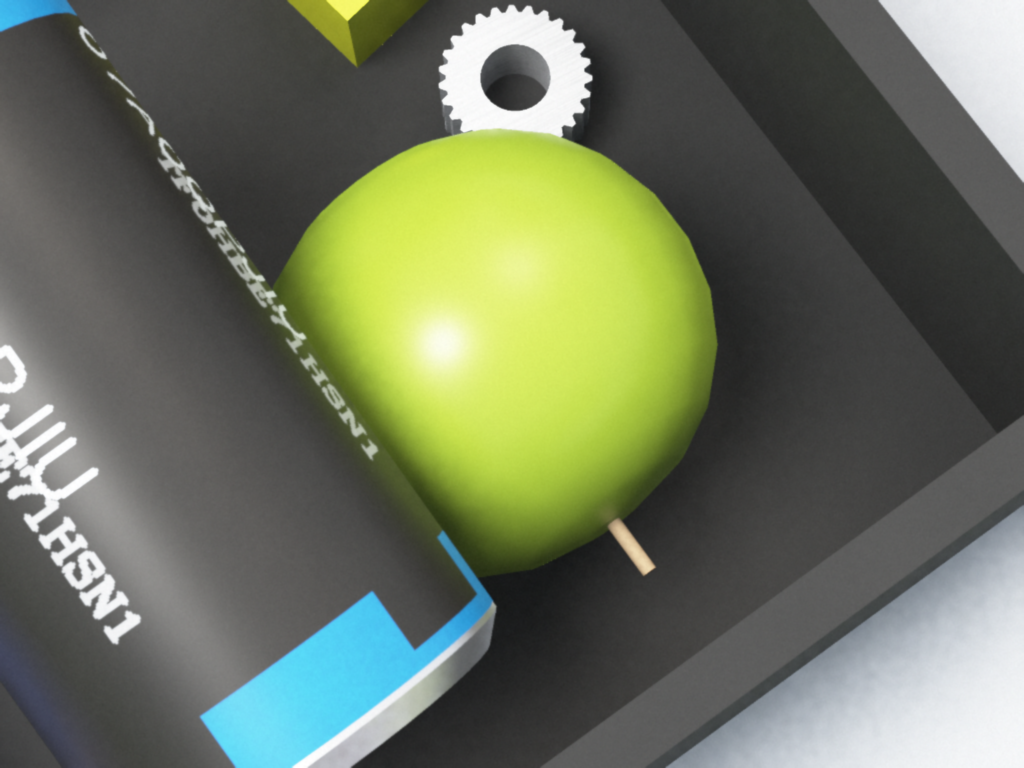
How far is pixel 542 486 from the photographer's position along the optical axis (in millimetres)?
401

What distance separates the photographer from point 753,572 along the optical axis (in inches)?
18.13

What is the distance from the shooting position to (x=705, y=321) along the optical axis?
1.369 ft

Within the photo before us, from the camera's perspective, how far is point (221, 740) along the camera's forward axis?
1.154 ft

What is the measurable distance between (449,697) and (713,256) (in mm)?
94

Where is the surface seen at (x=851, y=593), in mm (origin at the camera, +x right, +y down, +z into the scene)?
(51, 32, 387)

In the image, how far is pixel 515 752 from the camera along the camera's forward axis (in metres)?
0.454

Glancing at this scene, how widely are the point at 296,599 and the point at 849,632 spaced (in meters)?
0.141

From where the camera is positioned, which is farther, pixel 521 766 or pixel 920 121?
pixel 521 766

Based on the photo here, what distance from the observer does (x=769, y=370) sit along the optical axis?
1.536 feet

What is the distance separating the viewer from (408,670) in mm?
357

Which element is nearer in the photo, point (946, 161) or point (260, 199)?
point (946, 161)

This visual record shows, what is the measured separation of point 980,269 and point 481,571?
9.5 centimetres

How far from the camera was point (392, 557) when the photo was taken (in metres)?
0.364

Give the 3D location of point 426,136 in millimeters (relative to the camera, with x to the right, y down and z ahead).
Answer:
(-16, -46, 478)

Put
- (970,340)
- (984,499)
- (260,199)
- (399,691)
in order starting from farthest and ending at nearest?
(260,199) → (970,340) → (984,499) → (399,691)

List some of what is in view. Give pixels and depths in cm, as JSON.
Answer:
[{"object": "gear", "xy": [516, 54], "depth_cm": 47.0}]
